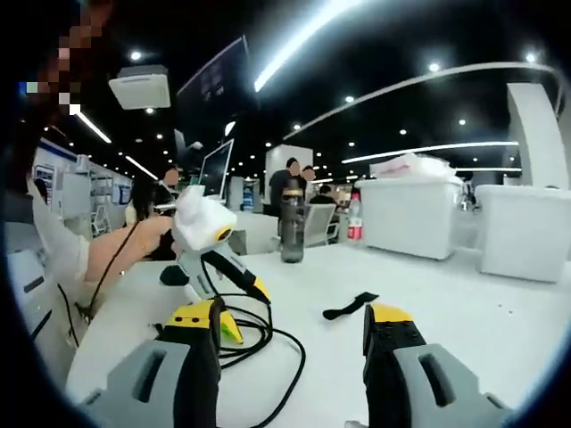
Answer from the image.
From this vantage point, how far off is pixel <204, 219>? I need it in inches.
8.4 inches
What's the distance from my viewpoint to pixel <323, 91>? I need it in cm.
291.6 centimetres
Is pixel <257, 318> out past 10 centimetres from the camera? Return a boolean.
true
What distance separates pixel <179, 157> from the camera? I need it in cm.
135.5 centimetres
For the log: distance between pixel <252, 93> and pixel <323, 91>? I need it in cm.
304.0 centimetres
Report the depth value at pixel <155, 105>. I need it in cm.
216.7 centimetres
